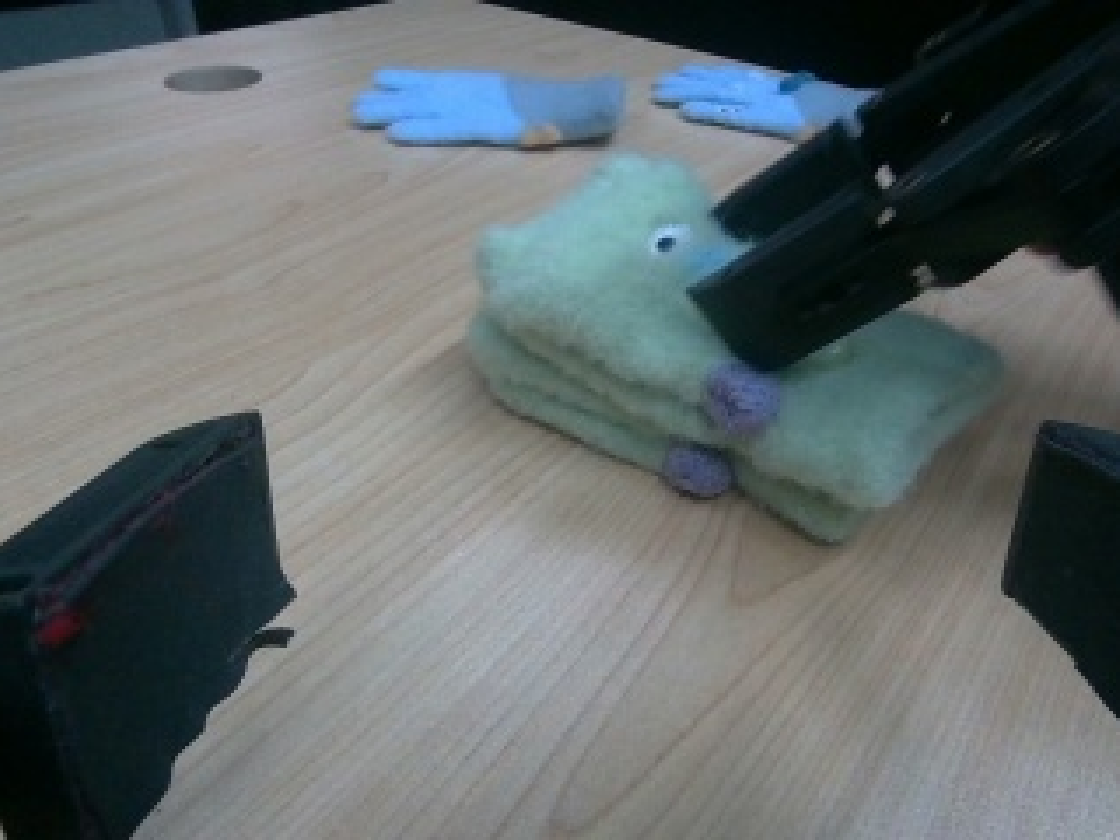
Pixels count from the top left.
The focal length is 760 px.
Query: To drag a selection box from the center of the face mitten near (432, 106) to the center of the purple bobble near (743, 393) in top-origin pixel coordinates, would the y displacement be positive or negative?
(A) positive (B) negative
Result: A
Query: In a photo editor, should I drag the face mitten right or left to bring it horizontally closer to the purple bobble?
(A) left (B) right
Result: B
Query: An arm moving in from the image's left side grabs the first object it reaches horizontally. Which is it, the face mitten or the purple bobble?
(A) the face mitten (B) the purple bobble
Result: A
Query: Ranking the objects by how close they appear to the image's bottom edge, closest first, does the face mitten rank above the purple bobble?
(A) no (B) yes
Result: A
